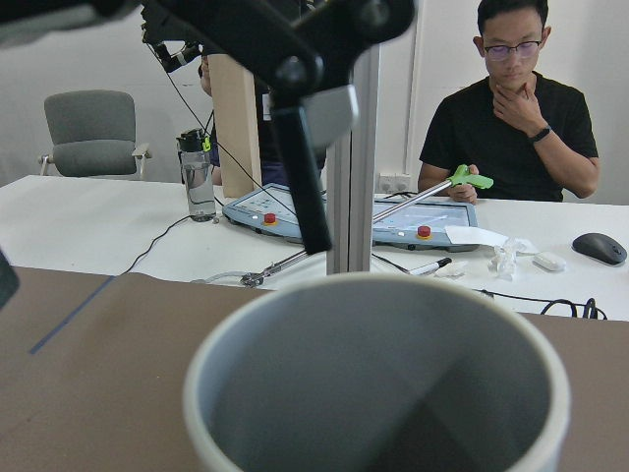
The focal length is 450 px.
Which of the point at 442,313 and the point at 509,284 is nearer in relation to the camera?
the point at 442,313

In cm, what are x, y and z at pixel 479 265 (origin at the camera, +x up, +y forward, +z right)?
(-6.5, 96.3, 34.6)

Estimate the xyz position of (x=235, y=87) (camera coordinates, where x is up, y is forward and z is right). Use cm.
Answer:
(38.6, 119.1, -21.1)

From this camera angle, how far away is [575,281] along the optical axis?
906 millimetres

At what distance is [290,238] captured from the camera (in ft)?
3.479

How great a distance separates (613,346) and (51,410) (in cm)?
68.8

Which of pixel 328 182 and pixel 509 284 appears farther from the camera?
pixel 509 284

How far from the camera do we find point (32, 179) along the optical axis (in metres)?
1.502

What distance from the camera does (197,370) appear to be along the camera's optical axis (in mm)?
119

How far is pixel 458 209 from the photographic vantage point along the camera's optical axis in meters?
1.149

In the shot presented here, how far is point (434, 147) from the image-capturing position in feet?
4.841

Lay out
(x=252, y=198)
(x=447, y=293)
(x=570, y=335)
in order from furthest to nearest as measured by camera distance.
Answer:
(x=252, y=198), (x=570, y=335), (x=447, y=293)

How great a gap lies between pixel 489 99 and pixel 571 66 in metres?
1.141

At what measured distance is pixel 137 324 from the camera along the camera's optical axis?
64.2 centimetres

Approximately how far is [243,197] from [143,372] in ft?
2.415

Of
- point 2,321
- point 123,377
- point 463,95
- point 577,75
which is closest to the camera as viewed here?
point 123,377

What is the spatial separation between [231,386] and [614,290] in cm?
96.0

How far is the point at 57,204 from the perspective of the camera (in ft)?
4.297

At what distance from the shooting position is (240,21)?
14.1 centimetres

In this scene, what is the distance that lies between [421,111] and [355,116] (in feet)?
7.684

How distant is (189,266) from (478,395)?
0.910 meters

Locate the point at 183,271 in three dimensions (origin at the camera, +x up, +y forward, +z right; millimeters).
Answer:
(-80, 968, -282)

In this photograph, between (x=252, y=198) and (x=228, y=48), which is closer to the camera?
(x=228, y=48)
